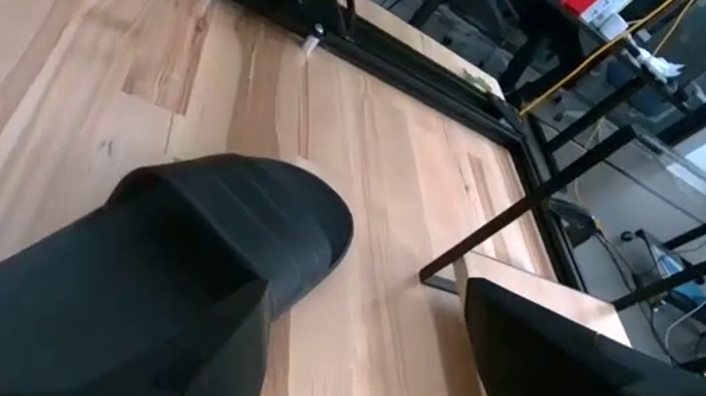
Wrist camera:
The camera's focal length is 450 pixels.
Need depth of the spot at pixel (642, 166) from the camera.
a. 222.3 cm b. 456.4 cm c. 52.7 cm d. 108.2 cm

b

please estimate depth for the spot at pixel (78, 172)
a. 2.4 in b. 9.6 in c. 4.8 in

b

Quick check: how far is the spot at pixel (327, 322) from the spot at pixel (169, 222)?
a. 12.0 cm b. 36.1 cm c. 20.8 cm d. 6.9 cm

a

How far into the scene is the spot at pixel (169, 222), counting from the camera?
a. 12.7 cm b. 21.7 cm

b

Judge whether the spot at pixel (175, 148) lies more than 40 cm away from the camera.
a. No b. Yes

a

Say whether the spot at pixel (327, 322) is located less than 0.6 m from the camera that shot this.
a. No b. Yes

b

